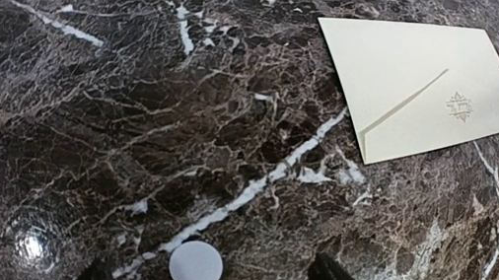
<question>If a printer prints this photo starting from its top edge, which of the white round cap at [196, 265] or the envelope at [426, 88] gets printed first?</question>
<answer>the envelope</answer>
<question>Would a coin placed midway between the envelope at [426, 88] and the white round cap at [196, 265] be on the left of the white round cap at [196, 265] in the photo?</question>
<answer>no</answer>
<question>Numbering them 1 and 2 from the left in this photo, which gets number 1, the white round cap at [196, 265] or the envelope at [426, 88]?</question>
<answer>the white round cap</answer>
